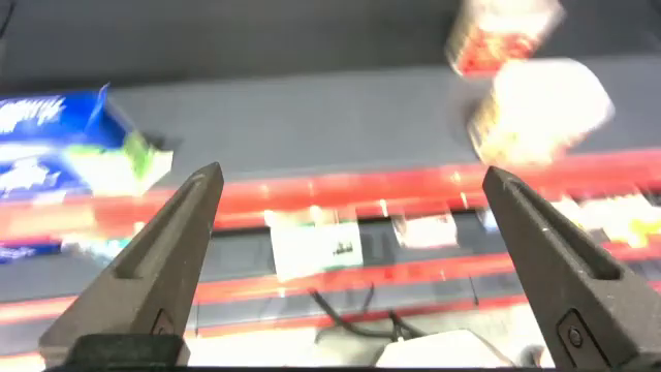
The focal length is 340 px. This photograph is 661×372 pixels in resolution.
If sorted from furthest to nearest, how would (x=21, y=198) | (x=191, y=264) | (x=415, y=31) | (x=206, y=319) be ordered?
(x=206, y=319) > (x=415, y=31) > (x=21, y=198) > (x=191, y=264)

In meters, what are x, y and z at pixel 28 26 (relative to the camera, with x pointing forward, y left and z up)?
(0.423, 0.385, 0.212)

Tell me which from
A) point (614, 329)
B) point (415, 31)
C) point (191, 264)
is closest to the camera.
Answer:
point (614, 329)

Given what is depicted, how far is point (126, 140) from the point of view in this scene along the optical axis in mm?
271

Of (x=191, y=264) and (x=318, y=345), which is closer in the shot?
(x=191, y=264)

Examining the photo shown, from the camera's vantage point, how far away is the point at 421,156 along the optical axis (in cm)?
34.3

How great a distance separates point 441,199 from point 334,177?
11.6cm

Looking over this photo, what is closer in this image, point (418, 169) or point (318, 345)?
point (418, 169)

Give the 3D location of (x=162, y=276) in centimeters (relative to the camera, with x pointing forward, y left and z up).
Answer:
(8.1, 4.0, -2.0)

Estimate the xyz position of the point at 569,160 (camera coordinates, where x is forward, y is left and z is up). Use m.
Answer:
(0.343, -0.248, 0.033)

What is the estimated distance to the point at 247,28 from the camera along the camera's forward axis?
42.6cm

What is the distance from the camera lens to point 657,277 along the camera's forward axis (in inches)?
38.64

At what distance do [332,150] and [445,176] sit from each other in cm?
11.7

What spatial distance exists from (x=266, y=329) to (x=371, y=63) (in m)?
0.905

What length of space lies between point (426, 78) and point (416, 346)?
2.663ft

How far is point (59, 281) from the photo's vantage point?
687 mm

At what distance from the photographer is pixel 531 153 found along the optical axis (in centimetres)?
32.0

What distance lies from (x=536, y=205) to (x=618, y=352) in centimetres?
4.5

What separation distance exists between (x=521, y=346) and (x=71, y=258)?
1340 mm

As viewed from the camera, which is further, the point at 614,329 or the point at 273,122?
the point at 273,122

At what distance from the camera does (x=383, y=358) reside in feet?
3.138

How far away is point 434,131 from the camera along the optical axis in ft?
1.174

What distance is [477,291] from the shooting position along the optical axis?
1082 mm
